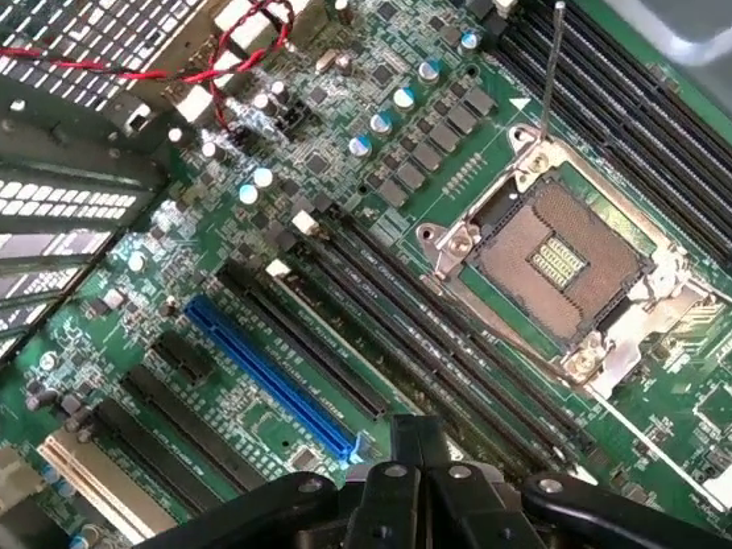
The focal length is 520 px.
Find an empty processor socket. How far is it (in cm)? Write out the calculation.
Pixel: (557, 254)
Edge pixels: (504, 211), (609, 311)
Span in the image = sqrt((609 - 504)^2 + (311 - 211)^2) = 145 px
Actual span ≈ 5.9 cm
Distance = focal length * actual span / span in the image = 520 * 5.9 / 145 = 21.2 cm
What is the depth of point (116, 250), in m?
0.224
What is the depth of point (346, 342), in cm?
21.3
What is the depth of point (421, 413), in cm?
21.7
